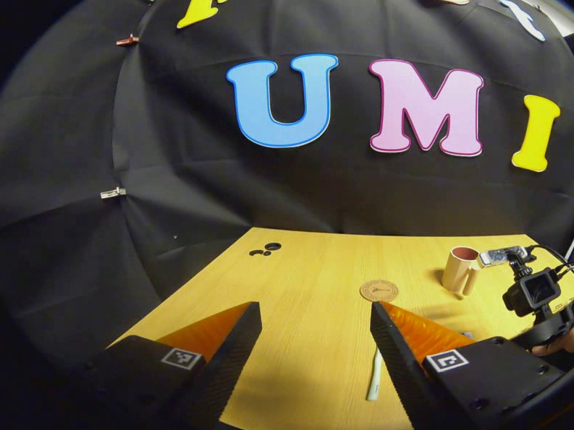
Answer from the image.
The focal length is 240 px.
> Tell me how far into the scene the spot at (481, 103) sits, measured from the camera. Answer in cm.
~42.7 centimetres
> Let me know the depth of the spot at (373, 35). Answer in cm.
~43.6 centimetres
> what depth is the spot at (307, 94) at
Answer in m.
~0.556 metres
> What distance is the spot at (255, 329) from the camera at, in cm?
~13.6 centimetres
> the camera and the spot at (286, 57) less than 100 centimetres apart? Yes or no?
yes
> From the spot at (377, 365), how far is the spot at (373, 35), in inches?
~34.8 inches
